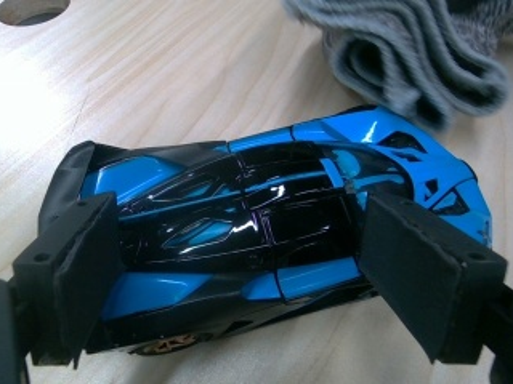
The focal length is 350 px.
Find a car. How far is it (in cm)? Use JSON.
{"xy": [241, 210], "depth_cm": 9.1}
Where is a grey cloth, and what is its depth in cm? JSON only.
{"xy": [407, 48], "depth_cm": 13.9}
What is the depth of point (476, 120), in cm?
16.6
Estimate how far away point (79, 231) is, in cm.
7.3
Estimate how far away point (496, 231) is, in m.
0.13
